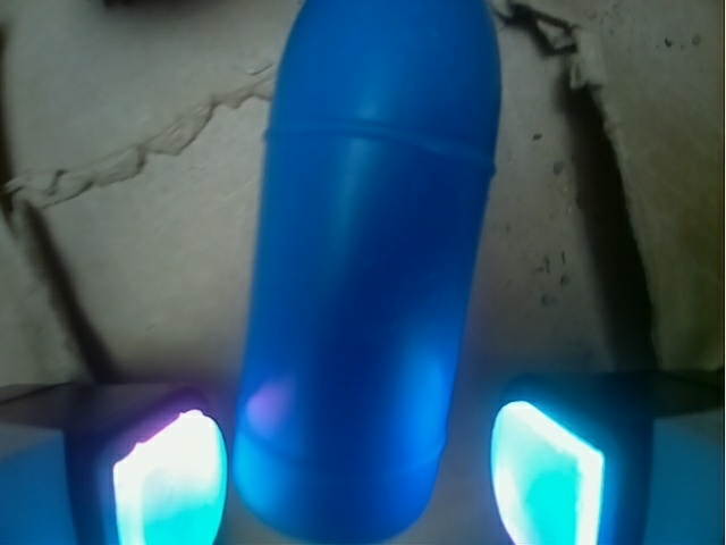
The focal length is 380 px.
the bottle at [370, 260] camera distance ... 54 millimetres
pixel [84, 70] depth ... 71 millimetres
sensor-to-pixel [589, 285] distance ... 69 millimetres
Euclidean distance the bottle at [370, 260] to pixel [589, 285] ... 46 millimetres
